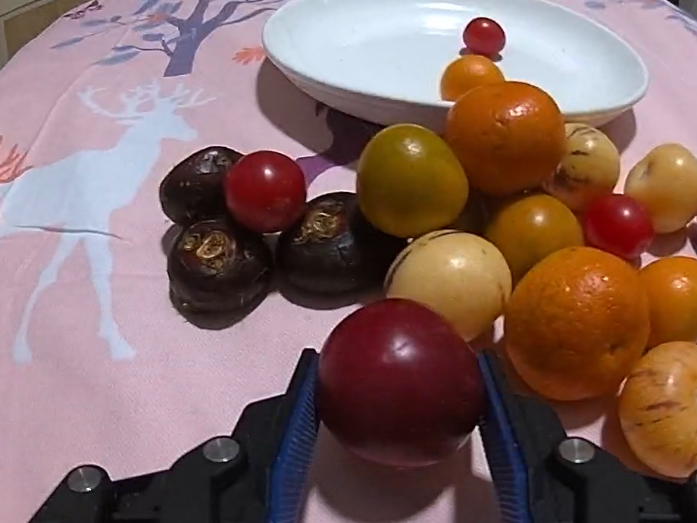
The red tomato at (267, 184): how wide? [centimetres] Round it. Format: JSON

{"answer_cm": 3}

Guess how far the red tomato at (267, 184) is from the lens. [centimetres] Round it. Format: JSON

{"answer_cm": 15}

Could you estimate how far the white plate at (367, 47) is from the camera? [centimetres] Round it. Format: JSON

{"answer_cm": 32}

